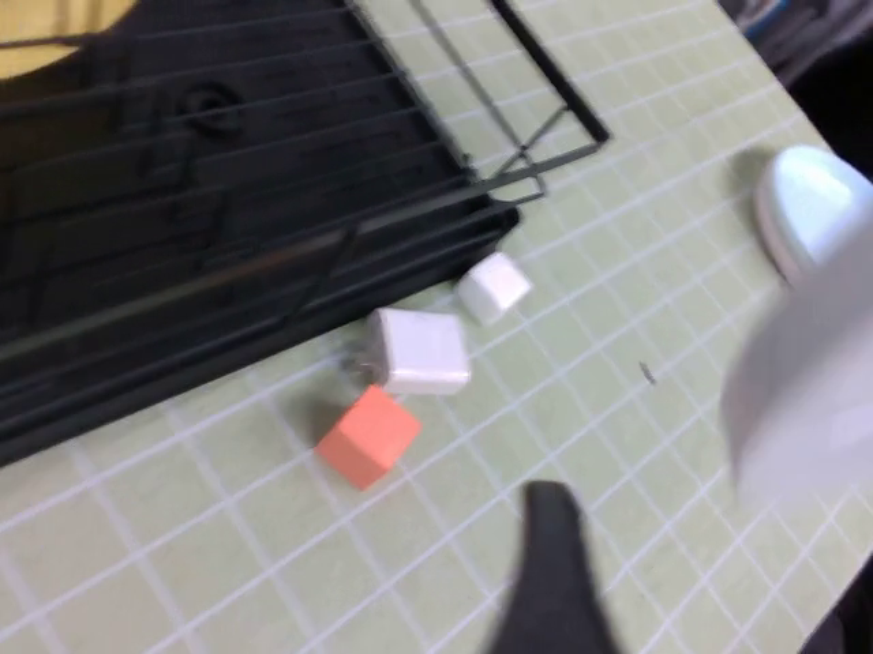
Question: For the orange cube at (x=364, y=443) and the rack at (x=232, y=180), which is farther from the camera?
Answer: The rack is further.

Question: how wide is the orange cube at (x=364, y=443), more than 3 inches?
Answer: no

